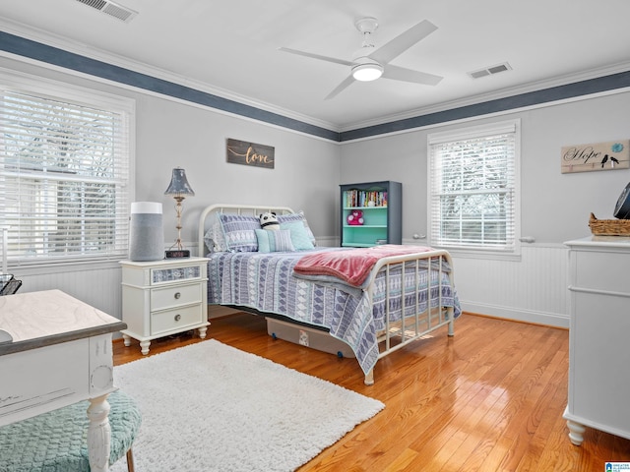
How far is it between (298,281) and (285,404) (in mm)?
1013

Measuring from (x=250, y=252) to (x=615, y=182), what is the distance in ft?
11.7

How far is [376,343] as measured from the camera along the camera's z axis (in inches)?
95.8

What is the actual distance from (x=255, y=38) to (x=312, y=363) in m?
2.62

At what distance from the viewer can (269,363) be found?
2783 millimetres

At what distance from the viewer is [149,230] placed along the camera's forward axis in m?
3.22

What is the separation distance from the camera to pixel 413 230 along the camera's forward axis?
195 inches

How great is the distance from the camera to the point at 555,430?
76.1 inches

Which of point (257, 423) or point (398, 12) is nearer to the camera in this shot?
point (257, 423)

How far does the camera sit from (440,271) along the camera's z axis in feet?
10.8

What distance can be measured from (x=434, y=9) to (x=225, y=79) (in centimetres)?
219

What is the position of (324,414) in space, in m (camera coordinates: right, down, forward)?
(0.05, 0.98, 2.04)

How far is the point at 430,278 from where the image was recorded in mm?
3221

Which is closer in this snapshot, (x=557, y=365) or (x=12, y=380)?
(x=12, y=380)

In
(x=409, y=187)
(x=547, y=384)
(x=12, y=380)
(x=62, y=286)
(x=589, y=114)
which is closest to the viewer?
(x=12, y=380)

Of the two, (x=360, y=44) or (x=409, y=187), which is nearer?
(x=360, y=44)

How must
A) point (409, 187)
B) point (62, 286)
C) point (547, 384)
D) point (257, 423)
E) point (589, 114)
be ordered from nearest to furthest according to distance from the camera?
point (257, 423) < point (547, 384) < point (62, 286) < point (589, 114) < point (409, 187)

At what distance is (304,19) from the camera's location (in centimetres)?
273

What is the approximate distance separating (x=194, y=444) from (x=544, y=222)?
12.7 ft

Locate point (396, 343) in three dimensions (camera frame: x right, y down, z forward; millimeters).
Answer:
(691, 917, 3174)

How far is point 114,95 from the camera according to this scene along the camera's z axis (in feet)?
11.0

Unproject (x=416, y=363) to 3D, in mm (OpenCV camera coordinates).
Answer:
(776, 971, 2842)

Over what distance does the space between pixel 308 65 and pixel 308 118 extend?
5.65 feet
